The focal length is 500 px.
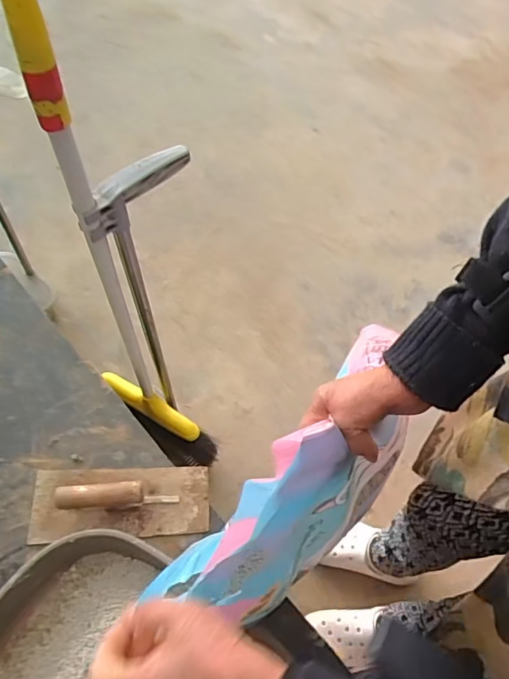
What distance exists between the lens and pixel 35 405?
766 millimetres

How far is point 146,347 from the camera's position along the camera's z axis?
2.519 ft

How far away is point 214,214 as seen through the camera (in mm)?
1577

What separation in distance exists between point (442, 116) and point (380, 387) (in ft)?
6.401

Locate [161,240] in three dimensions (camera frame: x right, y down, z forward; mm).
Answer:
(-276, -292, 1491)

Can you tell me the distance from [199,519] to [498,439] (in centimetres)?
39.5

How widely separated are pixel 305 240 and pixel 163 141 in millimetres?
680

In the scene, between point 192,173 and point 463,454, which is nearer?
point 463,454

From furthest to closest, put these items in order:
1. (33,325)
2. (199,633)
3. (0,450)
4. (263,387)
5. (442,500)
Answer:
(263,387) > (33,325) > (0,450) > (442,500) > (199,633)

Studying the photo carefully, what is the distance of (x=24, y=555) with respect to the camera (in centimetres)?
65.6

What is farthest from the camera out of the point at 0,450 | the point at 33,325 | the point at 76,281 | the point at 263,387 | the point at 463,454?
the point at 76,281

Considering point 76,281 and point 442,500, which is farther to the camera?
point 76,281

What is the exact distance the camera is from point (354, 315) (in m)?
1.351

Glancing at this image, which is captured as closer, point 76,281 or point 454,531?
point 454,531

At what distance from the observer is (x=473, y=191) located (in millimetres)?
1641

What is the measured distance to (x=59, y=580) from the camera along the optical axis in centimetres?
64.2

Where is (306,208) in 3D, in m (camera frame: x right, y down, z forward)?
(0.170, -0.425, 1.641)

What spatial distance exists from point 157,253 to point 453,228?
0.907 metres

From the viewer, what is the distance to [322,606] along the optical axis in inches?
40.07

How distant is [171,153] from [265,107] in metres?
1.572

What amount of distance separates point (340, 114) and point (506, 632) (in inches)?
73.11

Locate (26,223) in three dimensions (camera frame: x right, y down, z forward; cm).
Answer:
(-66.1, -33.5, 146.5)

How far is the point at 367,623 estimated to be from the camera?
95.9cm
